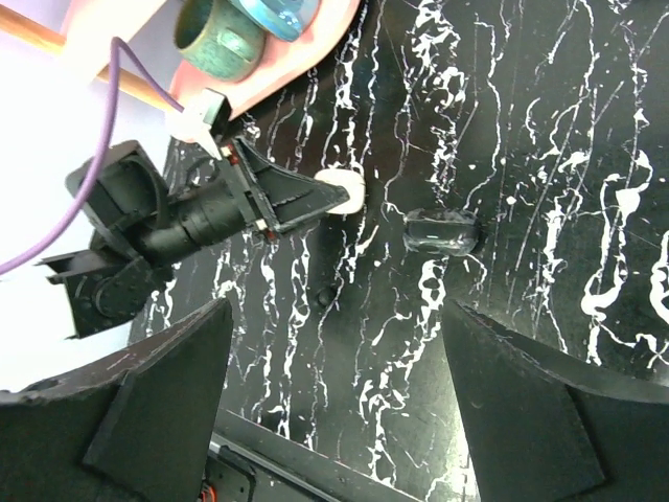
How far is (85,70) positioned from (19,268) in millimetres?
272

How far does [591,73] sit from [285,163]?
0.334m

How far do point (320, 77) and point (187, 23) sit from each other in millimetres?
199

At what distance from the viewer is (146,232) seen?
37.7cm

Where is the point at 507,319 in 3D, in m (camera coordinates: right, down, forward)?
(0.133, 0.050, 0.322)

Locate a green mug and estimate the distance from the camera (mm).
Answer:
(217,29), 481 mm

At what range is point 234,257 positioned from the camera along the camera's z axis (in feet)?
1.796

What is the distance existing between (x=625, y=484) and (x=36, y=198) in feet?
2.483

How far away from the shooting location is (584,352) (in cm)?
28.5

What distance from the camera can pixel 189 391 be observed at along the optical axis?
10.7 cm

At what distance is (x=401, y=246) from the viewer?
0.393 metres

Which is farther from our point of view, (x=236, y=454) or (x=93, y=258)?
(x=236, y=454)

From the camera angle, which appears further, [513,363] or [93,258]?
[93,258]

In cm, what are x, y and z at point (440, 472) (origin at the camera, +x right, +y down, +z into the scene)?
(8.3, 17.7, 33.1)

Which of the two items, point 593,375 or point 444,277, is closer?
point 593,375

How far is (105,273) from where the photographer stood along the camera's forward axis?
340 millimetres

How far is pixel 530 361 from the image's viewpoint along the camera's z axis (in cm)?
8.7

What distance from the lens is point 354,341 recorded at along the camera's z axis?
406 mm
